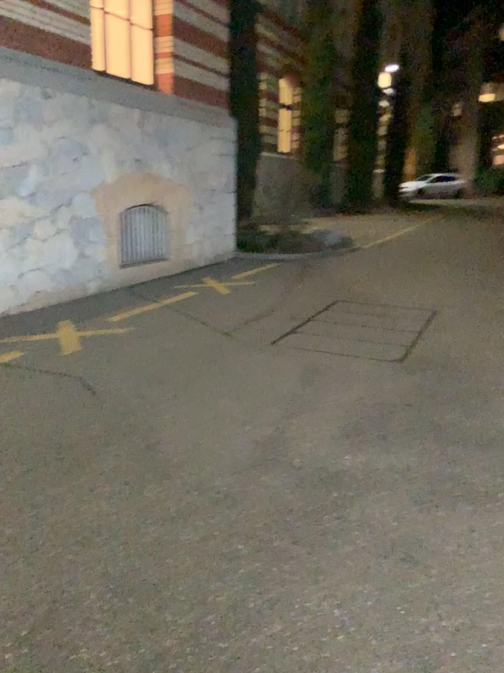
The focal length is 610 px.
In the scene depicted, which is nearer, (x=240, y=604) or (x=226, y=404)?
(x=240, y=604)

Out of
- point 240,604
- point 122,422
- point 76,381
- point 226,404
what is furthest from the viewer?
point 76,381

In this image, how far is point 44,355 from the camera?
188 inches

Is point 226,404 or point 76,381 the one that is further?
point 76,381

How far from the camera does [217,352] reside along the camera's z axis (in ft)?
15.9

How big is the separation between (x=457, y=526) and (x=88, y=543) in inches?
62.7

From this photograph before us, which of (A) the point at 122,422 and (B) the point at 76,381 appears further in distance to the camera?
(B) the point at 76,381

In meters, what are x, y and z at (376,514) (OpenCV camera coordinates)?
(0.57, 0.81, 2.80)

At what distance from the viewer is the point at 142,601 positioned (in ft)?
7.25

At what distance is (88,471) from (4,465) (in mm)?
449

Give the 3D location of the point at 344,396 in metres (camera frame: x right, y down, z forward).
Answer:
(0.63, 0.40, 4.16)

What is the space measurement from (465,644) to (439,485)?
1.06 meters

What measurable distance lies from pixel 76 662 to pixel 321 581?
3.01 feet

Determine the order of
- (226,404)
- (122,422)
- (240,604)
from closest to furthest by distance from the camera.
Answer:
1. (240,604)
2. (122,422)
3. (226,404)

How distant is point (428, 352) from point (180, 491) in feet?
8.82

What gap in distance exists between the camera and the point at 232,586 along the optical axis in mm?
2296

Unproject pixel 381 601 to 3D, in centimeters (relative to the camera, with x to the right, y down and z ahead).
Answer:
(47, 96, 224)

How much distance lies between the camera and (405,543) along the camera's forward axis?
8.50ft

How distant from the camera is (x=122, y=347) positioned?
4.92 meters

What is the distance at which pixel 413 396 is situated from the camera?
4.18m

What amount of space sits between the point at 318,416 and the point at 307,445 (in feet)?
1.36

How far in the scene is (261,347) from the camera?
497 centimetres

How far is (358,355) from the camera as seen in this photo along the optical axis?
485 cm
